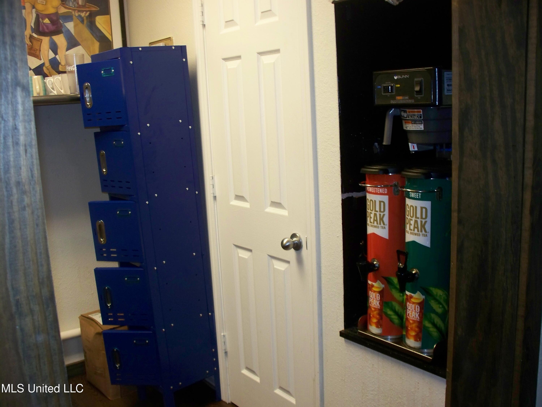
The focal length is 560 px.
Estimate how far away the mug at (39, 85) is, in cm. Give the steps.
Edges: (38, 75), (39, 95)
True size ~ 9.3 cm
Apparent size = sqrt((39 - 38)**2 + (95 - 75)**2) = 20 px
Distance from the camera = focal length * true size / apparent size = 560 * 9.3 / 20 = 260.4 cm
